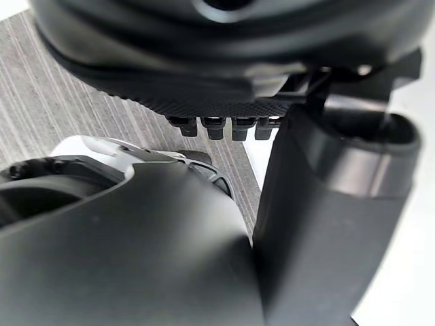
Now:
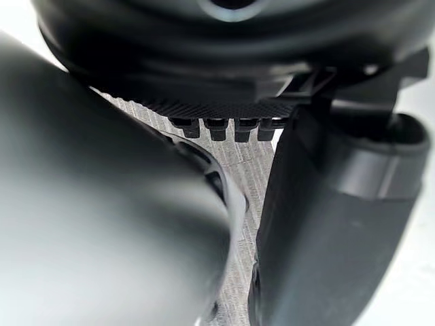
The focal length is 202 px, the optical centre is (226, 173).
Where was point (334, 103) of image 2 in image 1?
moved
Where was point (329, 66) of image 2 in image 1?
on the gripper
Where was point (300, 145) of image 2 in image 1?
on the gripper
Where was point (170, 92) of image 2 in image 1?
on the gripper
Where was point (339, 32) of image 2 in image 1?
on the gripper
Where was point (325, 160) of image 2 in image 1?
on the gripper
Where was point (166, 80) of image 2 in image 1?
on the gripper
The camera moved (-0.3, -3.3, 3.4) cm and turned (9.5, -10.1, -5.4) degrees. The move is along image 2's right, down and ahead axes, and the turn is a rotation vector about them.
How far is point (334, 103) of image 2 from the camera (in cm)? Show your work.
In image 1: it moved, so can't triangulate
Depth by eye ≈ 4.4 cm
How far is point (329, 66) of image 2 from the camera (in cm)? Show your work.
In image 1: it moves with the camera, so can't triangulate
Depth by eye ≈ 4.5 cm
